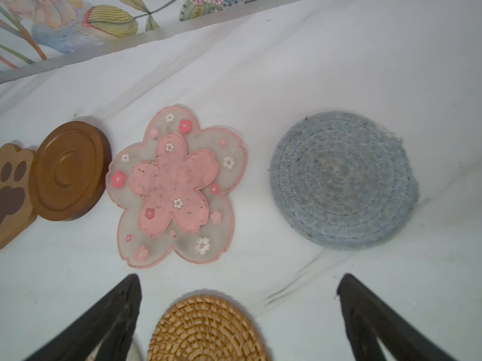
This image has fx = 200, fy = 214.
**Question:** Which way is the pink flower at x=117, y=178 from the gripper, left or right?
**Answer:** left

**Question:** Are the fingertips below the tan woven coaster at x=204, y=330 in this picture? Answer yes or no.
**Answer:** No

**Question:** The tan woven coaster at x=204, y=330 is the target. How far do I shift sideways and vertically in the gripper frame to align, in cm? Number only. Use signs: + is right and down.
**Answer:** (-2.6, 9.5)

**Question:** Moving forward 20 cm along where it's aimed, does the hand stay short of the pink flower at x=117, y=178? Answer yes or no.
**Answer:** No

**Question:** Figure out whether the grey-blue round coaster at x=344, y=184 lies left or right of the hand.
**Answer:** right

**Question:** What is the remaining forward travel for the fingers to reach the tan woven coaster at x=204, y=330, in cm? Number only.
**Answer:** 3.1

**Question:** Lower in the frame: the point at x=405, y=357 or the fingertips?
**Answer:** The point at x=405, y=357

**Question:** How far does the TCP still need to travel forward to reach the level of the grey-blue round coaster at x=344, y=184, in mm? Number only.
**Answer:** 75

